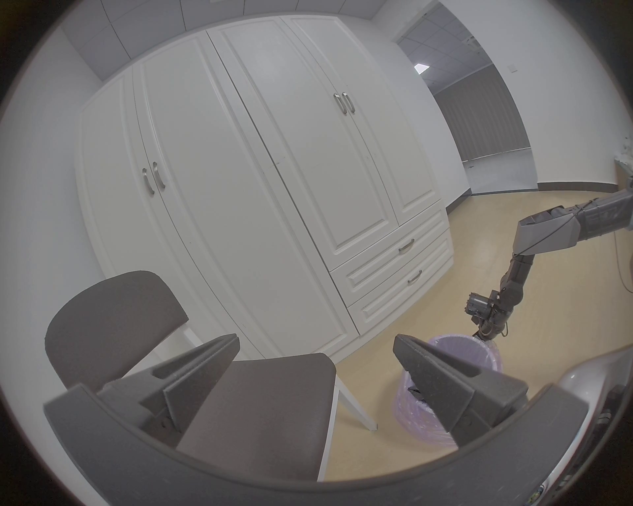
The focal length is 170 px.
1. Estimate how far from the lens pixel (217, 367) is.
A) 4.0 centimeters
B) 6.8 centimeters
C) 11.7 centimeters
B
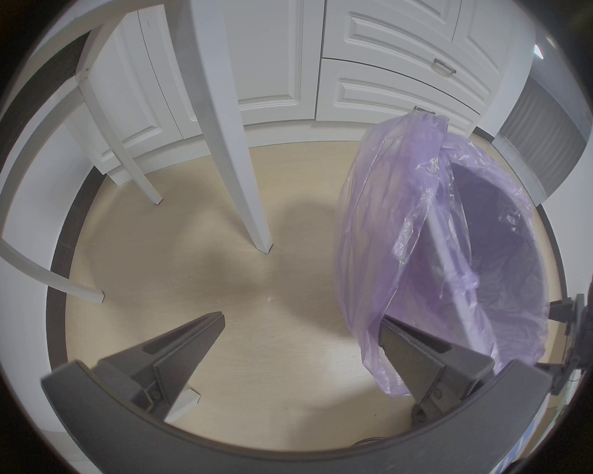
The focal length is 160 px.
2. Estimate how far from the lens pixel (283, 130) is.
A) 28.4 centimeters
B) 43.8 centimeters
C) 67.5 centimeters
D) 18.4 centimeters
B
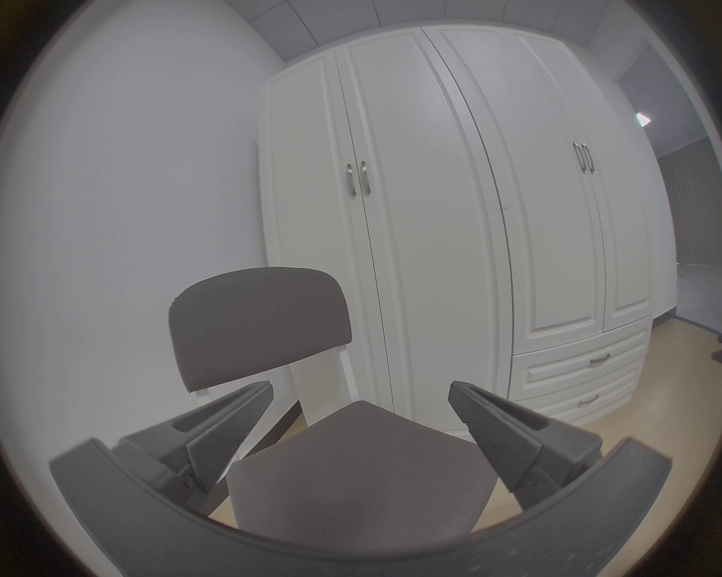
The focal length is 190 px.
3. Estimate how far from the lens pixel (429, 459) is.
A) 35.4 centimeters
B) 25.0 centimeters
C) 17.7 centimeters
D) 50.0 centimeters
B
